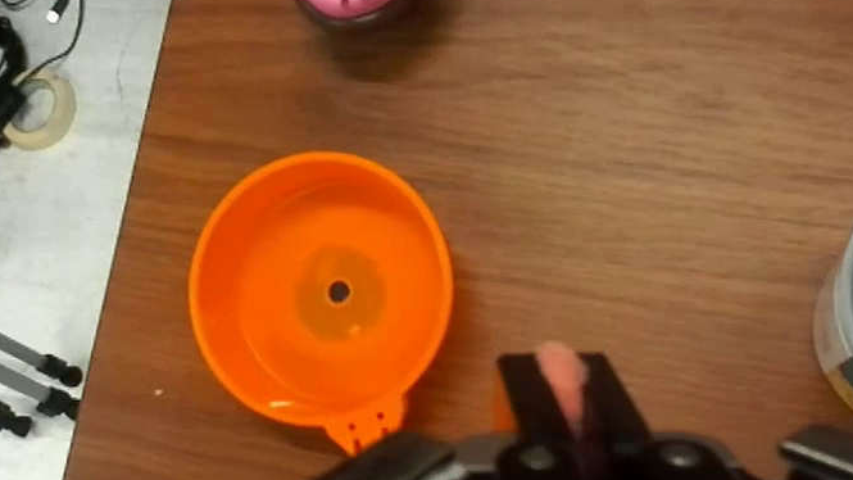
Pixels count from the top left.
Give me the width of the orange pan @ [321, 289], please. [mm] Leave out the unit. 88
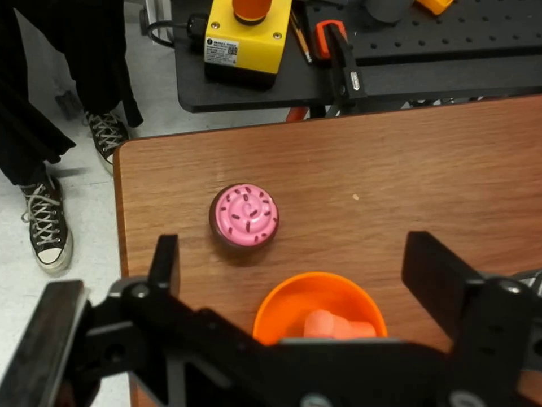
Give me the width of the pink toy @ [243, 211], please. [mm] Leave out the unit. 49
